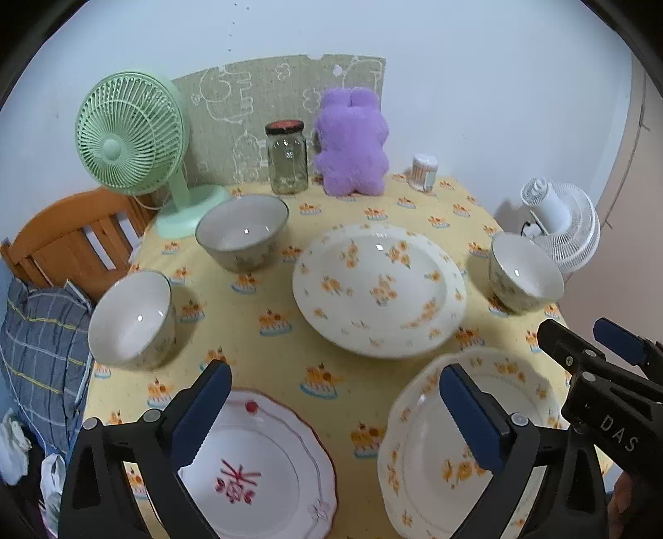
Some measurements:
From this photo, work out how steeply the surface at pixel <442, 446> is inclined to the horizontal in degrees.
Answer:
14
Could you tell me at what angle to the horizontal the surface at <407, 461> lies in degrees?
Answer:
53
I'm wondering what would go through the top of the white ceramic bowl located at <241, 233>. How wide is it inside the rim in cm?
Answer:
11.6
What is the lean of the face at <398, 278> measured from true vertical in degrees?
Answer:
84
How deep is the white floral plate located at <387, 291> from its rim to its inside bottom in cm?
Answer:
2.9
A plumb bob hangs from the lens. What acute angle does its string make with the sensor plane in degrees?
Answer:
46
